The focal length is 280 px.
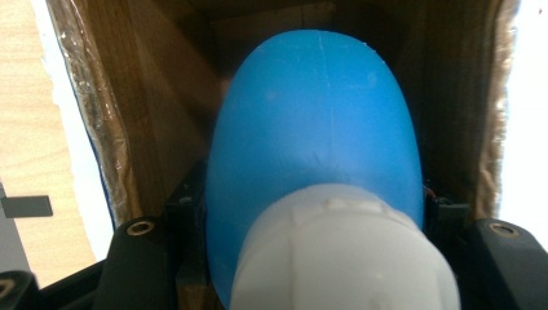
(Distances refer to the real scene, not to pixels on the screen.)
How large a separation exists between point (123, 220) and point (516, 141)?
0.961 feet

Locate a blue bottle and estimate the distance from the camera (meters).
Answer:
(317, 129), 0.069 meters

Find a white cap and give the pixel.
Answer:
(343,258)

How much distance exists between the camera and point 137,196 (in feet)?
0.218

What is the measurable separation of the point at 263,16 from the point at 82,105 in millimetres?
178

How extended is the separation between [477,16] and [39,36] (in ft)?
0.981

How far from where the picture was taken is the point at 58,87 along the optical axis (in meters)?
0.235

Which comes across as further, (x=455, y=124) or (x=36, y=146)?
(x=36, y=146)

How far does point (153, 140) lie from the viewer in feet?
0.301

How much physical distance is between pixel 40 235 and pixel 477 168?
0.358 metres

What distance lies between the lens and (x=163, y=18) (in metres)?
0.113

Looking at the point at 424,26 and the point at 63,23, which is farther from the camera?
the point at 424,26

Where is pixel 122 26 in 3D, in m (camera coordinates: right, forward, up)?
(-0.044, 0.081, 0.038)

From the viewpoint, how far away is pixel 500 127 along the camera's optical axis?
0.214ft

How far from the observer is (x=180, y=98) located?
0.341 ft

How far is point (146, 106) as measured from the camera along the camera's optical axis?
9.0 centimetres

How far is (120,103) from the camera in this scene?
0.076 metres

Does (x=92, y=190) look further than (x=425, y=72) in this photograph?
Yes

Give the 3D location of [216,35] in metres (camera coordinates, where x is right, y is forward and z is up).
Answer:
(-0.044, 0.215, 0.092)
